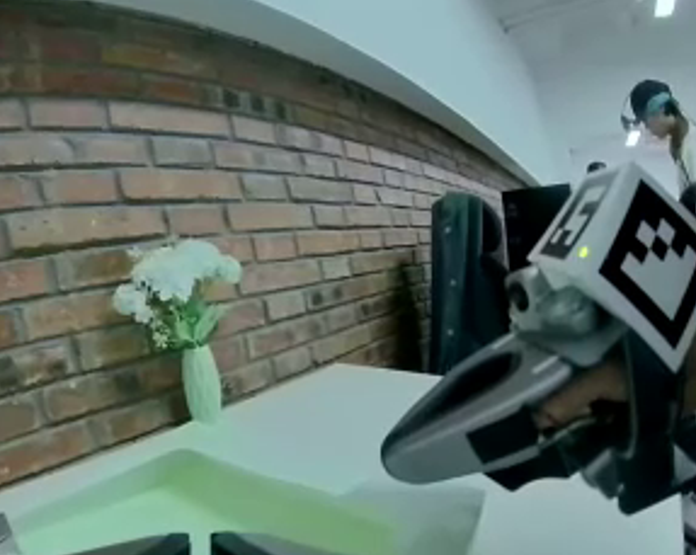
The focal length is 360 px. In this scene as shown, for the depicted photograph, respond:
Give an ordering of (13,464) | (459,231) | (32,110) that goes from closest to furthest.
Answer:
1. (13,464)
2. (32,110)
3. (459,231)

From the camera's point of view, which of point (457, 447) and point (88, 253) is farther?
point (88, 253)

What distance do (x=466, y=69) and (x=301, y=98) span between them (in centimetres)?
91.6

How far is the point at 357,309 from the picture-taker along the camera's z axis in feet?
3.058

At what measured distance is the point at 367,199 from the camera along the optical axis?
3.332 ft

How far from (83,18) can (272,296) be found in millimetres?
583

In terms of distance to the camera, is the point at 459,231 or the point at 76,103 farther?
the point at 459,231

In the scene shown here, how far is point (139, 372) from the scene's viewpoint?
45.0 cm

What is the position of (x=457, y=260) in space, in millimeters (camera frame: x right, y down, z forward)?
(249, -41, 903)

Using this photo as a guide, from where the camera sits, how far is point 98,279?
41.4 cm

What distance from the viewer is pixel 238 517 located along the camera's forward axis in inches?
10.91

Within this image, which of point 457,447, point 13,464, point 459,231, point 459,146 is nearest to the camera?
point 457,447

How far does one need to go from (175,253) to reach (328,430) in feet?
1.047

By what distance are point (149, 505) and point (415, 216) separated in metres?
1.136

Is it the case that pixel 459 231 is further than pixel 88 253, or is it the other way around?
pixel 459 231

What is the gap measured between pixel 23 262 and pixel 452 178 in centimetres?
155.6

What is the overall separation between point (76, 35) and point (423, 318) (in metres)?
1.156

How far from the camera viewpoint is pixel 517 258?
75.96 inches

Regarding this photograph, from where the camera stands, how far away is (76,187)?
403mm

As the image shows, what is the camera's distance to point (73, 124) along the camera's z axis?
0.409 metres

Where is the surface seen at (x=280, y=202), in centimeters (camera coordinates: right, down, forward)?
(-12.8, -15.2, 73.7)

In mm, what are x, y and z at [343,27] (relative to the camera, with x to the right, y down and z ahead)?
(25, -507, 733)

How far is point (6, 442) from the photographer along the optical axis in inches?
10.90
